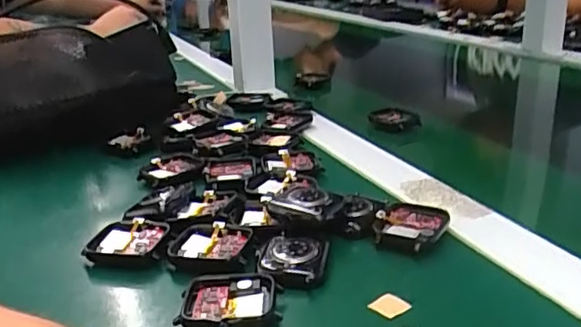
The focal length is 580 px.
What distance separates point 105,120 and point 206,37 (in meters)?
0.658

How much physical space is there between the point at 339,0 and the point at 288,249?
1.447 metres

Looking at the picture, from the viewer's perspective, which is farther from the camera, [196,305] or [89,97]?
[89,97]

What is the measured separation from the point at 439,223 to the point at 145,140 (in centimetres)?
29.0

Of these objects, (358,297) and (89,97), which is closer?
(358,297)

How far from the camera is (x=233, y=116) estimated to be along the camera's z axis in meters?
0.568

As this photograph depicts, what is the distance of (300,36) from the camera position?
6.336 feet

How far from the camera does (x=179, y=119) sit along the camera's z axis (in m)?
0.524

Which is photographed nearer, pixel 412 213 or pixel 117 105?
pixel 412 213

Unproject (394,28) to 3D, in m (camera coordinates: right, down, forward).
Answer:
(0.206, -0.266, 1.151)

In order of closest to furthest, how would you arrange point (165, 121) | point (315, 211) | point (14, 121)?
1. point (315, 211)
2. point (14, 121)
3. point (165, 121)

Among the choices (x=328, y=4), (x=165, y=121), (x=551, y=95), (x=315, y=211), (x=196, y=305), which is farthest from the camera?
(x=328, y=4)

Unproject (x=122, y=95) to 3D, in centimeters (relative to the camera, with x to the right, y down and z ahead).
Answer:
(-14.5, -5.9, 50.6)

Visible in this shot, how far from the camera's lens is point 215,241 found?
33.3cm

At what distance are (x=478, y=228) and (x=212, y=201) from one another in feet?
0.544

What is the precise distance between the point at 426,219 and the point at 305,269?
0.088 metres

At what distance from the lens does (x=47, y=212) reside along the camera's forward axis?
1.324ft

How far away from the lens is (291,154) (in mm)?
455

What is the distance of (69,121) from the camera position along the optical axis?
1.603ft

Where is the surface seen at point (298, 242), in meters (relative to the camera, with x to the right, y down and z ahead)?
(0.004, 0.044, 0.324)

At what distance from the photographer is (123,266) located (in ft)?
1.075

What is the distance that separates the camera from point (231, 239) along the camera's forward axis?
13.12 inches

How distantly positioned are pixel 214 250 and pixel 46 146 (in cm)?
22.9
